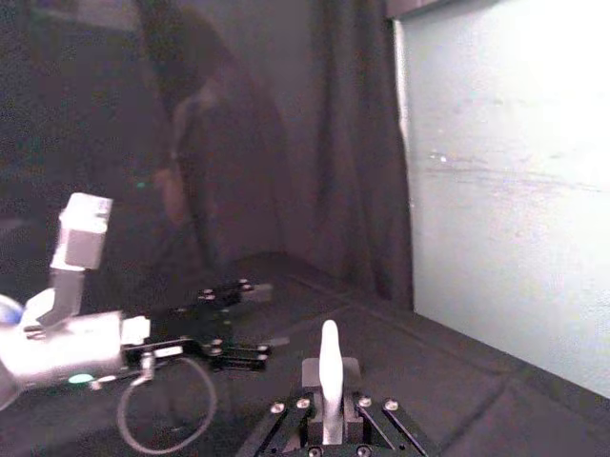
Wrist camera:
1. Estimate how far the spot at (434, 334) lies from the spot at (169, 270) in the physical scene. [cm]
57.4 cm or so.
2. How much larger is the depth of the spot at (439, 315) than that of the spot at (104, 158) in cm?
22.1 cm behind.
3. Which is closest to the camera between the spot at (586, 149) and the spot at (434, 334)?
It looks like the spot at (434, 334) is nearer.
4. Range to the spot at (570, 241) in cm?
64.6 cm, roughly.
